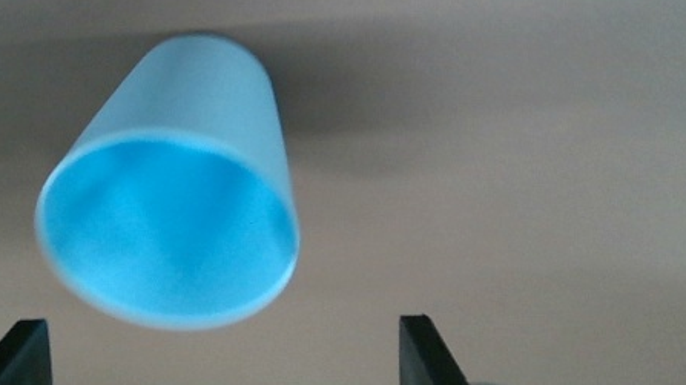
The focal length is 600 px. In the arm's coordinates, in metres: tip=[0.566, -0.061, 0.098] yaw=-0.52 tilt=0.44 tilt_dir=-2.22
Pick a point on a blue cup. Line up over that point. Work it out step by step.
Blue cup: at (168, 217)
Spot straight below the gripper: (252, 117)
Gap right in the picture: about -0.030 m
Gap up in the picture: about -0.018 m
Picture right, in the arm's axes = (cos(yaw), sin(yaw)) = (cos(-0.52), sin(-0.52)) = (0.868, -0.497)
Picture up, in the arm's axes = (-sin(yaw), cos(yaw)) = (0.497, 0.868)
Move = gap right * picture right + gap up * picture up = -0.030 * (0.868, -0.497) + (-0.018) * (0.497, 0.868) = (-0.035, -0.001) m
Goal = tip + move = (0.566, -0.061) + (-0.035, -0.001) = (0.531, -0.062) m
Length of the move = sqrt((-0.035)^2 + (-0.001)^2) = 0.035 m
Already lined up (within 0.02 m)? 0.035 >= 0.02, so no
